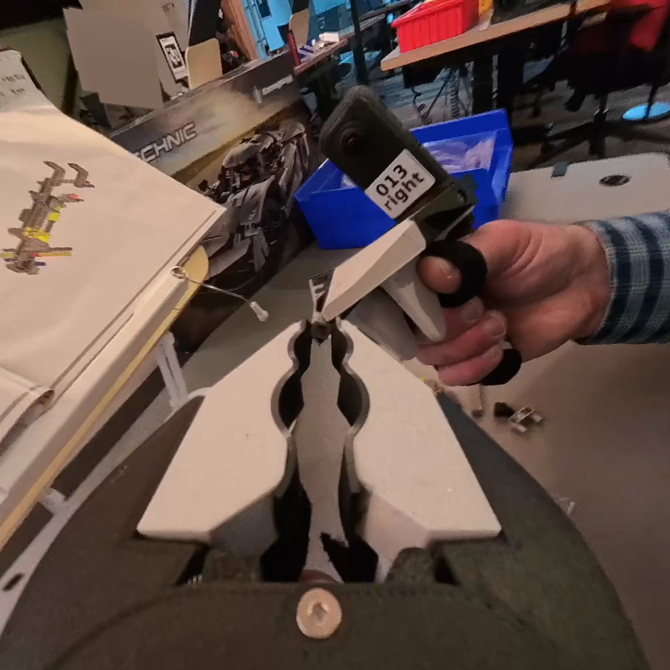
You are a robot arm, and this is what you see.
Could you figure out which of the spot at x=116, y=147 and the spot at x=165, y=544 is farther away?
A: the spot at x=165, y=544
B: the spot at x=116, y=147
B
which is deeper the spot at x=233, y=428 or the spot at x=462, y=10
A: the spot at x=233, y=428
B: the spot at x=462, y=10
B
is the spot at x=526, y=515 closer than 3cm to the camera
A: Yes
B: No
B
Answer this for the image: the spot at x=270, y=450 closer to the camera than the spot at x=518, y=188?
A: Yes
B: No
A
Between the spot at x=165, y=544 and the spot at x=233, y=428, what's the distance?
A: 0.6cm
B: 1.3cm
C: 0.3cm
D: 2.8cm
D
